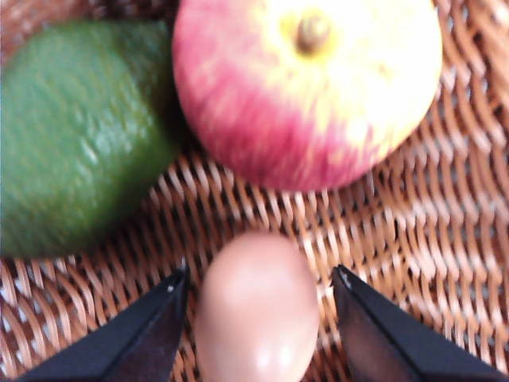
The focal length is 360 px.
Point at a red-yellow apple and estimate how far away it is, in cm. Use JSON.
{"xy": [305, 83], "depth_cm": 7.7}
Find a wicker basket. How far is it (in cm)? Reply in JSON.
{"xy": [413, 231], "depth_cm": 14.1}
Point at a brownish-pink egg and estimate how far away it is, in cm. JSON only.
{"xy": [257, 310], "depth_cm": 11.1}
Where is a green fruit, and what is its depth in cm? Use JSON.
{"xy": [72, 136], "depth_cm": 9.3}
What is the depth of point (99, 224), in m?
0.111
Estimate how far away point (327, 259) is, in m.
0.151
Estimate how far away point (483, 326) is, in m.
0.127
